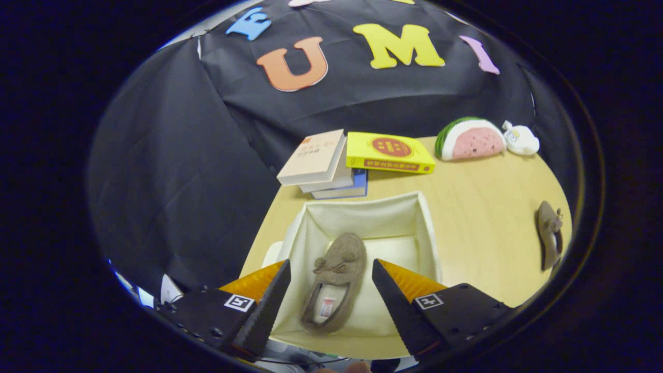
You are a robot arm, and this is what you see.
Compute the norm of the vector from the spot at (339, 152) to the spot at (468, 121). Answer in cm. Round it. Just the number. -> 46
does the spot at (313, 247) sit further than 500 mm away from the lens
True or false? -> false
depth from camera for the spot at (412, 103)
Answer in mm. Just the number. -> 585
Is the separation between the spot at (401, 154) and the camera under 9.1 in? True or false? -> false
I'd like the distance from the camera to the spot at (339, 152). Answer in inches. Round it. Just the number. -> 19
